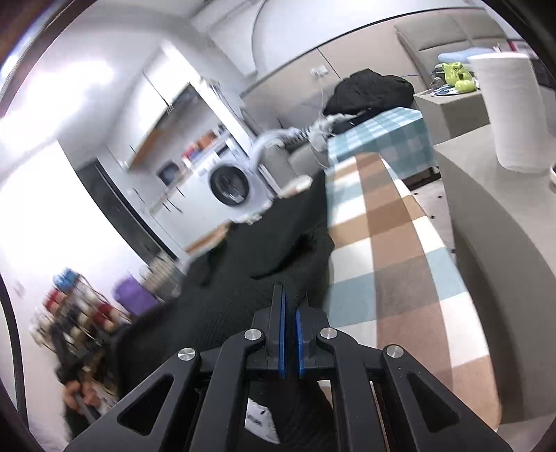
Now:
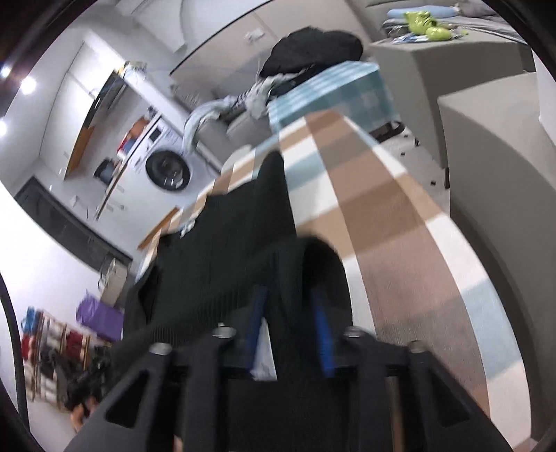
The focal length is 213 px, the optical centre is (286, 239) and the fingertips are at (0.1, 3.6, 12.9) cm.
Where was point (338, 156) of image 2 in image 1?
[372, 185]
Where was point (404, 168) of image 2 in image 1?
[412, 197]
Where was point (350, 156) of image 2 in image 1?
[380, 187]
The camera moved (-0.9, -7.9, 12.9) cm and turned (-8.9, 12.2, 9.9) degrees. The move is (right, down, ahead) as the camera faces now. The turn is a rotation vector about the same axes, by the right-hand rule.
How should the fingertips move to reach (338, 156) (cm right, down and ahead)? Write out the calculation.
In image 1: (372, 185)
Lens distortion: too large to triangulate
Estimated depth ≈ 26.4 cm
Right of the camera ≈ 7.0 cm
Down from the camera ≈ -11.1 cm
Offset = (right, down, depth) - fingertips = (7.0, -11.1, 26.4) - (0.1, 3.6, 12.9) = (6.9, -14.7, 13.5) cm
Between the fingers? no
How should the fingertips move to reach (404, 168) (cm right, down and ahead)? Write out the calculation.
In image 1: (412, 197)
Lens distortion: too large to triangulate
Estimated depth ≈ 19.0 cm
Right of the camera ≈ 12.5 cm
Down from the camera ≈ -7.4 cm
Offset = (right, down, depth) - fingertips = (12.5, -7.4, 19.0) - (0.1, 3.6, 12.9) = (12.4, -11.0, 6.1) cm
Between the fingers? no
